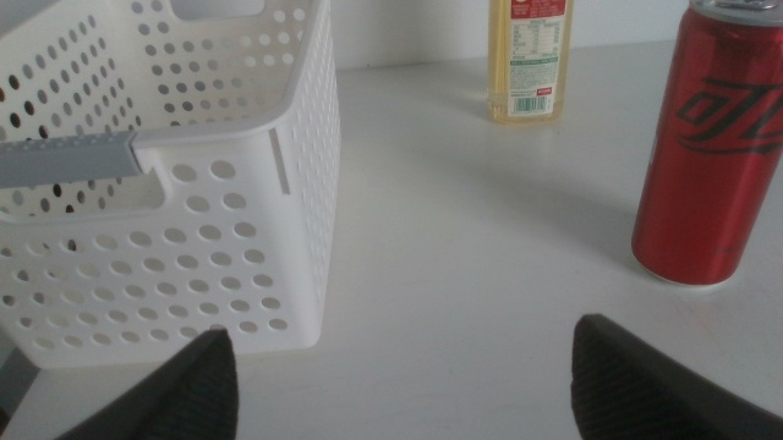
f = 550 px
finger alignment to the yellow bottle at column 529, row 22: right: 10 cm, up: 5 cm
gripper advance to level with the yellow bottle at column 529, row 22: 33 cm
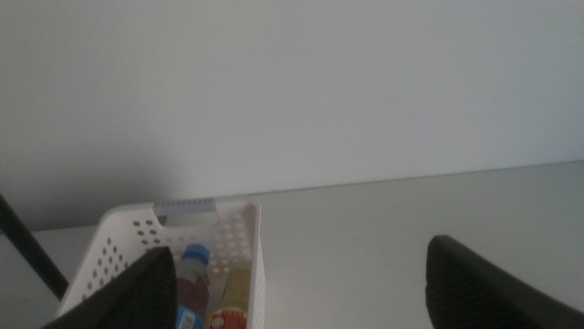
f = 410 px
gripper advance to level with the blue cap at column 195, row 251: 33 cm
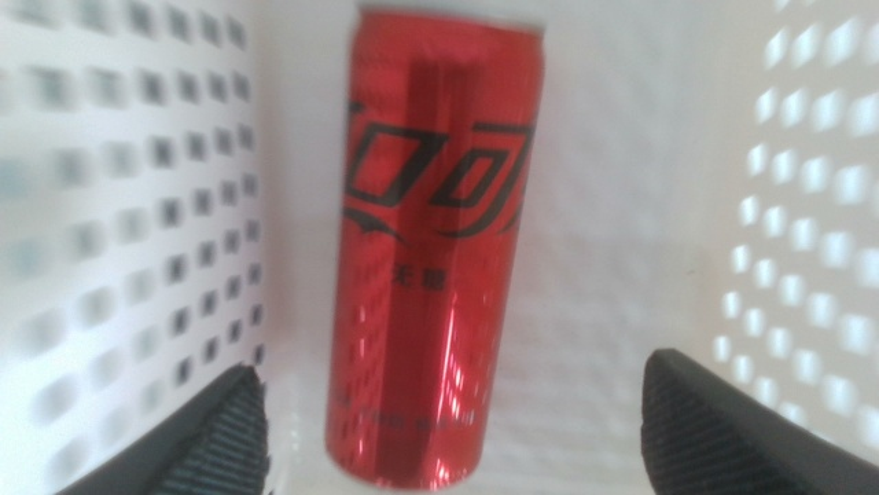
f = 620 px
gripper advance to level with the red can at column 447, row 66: 7 cm
